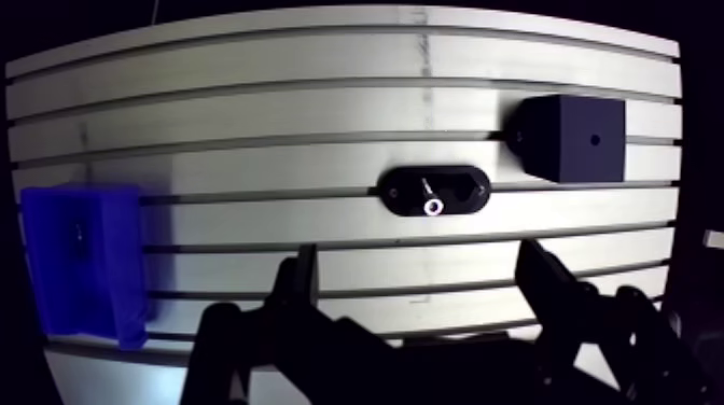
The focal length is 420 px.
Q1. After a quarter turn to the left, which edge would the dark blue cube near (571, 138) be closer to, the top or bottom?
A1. Top

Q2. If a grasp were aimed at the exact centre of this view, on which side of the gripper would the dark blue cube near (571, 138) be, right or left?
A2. Right

